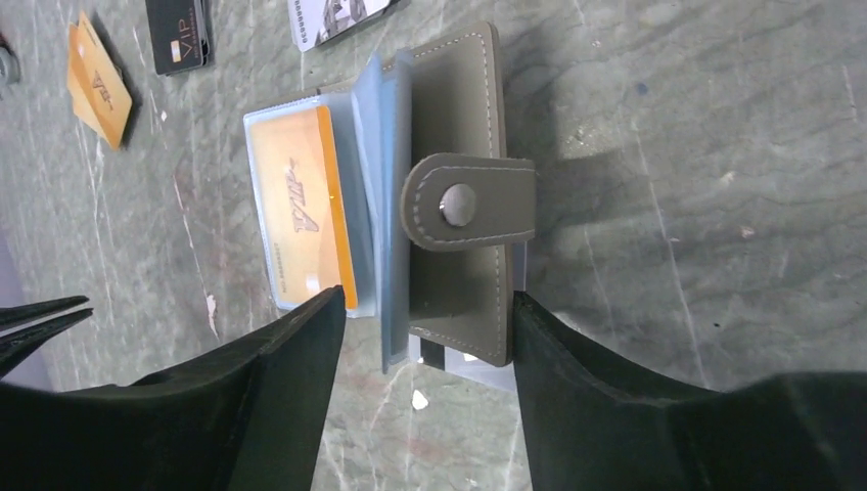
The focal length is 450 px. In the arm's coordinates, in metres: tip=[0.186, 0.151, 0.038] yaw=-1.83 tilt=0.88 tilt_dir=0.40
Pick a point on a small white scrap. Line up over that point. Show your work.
Small white scrap: at (419, 401)
Going straight down, the gripper lands at: (424, 299)
Gap right in the image ≈ -0.028 m
Gap up in the image ≈ -0.063 m
Image right, in the arm's axes = (cos(yaw), sin(yaw)) = (cos(-1.83), sin(-1.83)) = (-0.256, -0.967)
Image up, in the arm's axes = (-sin(yaw), cos(yaw)) = (0.967, -0.256)
Move = gap right * image right + gap up * image up = -0.028 * (-0.256, -0.967) + (-0.063) * (0.967, -0.256) = (-0.054, 0.043) m
New position = tip + move = (0.186, 0.151) + (-0.054, 0.043) = (0.132, 0.194) m
Distance to move = sqrt((-0.054)^2 + 0.043^2) = 0.069 m
Lined up before the move (within 0.02 m)? 0.069 >= 0.02, so no
